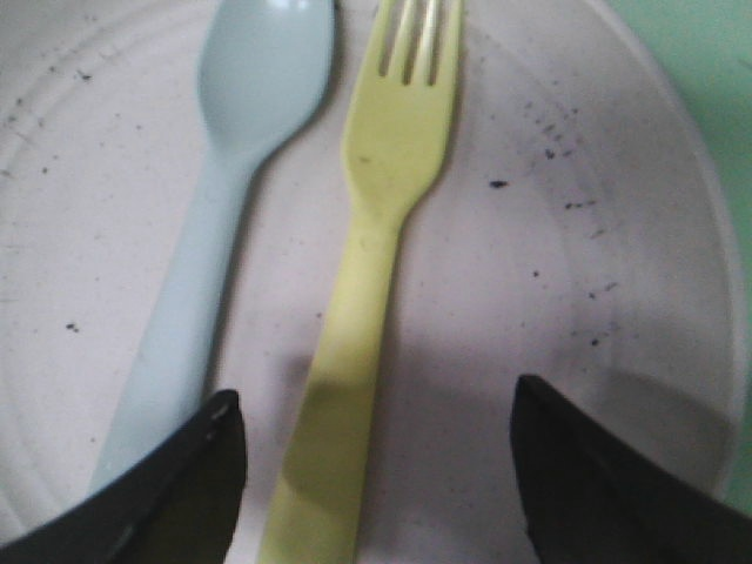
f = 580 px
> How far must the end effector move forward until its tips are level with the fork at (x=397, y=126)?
The fork at (x=397, y=126) is 1.7 inches ahead.
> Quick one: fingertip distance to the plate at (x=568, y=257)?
About 2.4 inches.
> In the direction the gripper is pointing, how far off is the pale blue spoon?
The pale blue spoon: 2.0 inches.
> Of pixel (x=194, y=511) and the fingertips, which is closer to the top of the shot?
The fingertips are closer to the top edge than pixel (x=194, y=511).
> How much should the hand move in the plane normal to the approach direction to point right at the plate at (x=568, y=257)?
You'd move 1.7 inches right and 1.0 inches up.
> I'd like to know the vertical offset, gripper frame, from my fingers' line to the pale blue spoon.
Target offset 2.8 inches up.
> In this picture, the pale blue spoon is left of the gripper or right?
left
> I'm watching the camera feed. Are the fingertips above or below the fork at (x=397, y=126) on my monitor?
The fingertips appear below the fork at (x=397, y=126) in the image.
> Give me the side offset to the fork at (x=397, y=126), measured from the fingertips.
Something like 0.1 inches right.
